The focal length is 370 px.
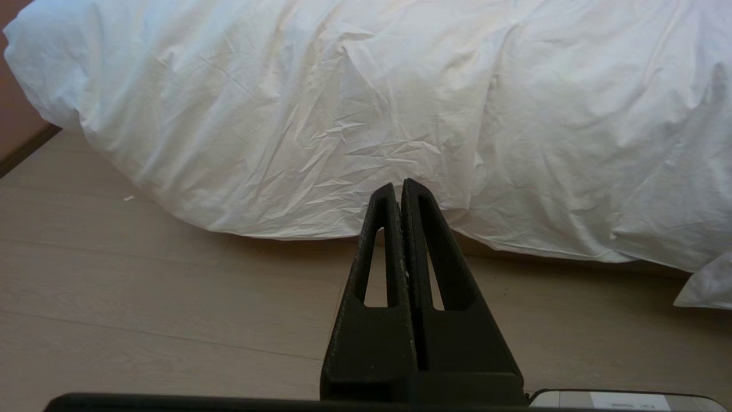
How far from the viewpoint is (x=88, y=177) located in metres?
1.25

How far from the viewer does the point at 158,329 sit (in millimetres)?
880

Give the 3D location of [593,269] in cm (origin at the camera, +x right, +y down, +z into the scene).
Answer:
(57.6, 14.9, 94.4)

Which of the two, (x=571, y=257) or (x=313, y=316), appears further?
(x=313, y=316)

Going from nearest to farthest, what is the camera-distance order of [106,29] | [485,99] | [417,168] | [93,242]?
1. [485,99]
2. [417,168]
3. [106,29]
4. [93,242]

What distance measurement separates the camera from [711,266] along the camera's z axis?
0.63m

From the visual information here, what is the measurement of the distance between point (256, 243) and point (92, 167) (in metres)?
0.73

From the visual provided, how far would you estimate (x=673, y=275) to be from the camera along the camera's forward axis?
35.77 inches

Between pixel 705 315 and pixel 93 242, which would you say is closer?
pixel 705 315

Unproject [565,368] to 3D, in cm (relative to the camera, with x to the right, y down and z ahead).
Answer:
(42.5, 33.6, 79.6)

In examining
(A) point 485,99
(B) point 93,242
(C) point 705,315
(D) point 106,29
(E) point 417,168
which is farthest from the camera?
(B) point 93,242

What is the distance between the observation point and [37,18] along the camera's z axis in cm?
68.1

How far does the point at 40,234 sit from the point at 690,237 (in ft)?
5.12

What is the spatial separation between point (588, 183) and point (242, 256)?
822mm

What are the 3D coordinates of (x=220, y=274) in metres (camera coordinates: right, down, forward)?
(-0.381, 0.166, 0.979)

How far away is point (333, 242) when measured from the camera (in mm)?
1029

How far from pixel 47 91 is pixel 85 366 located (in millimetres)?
584

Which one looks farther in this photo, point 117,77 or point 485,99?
point 117,77

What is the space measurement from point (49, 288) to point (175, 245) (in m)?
0.31

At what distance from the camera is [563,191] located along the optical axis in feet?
1.98

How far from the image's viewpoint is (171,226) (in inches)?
42.99

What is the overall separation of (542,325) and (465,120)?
1.835 feet

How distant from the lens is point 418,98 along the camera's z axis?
1.839 ft
